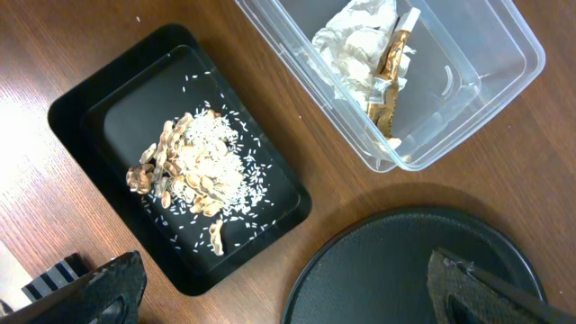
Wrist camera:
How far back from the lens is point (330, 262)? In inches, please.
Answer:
15.0in
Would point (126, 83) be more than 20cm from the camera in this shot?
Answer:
yes
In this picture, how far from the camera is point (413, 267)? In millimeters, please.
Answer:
390mm
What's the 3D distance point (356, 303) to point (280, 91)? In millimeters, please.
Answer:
297mm
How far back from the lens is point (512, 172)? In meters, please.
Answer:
0.399m
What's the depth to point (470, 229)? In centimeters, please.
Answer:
39.0cm
